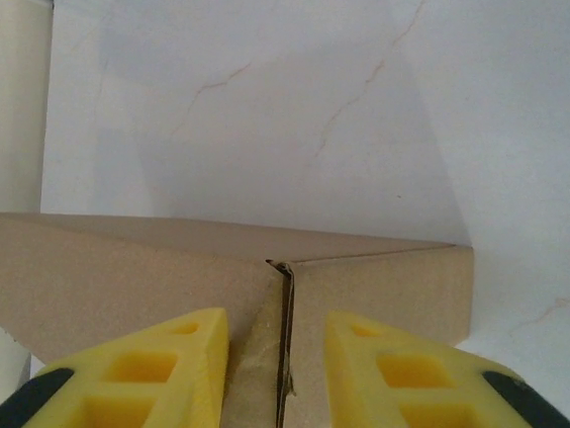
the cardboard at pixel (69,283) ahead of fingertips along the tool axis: 5.9 cm
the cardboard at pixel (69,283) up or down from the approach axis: down
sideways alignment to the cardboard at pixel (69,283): 8.6 cm left
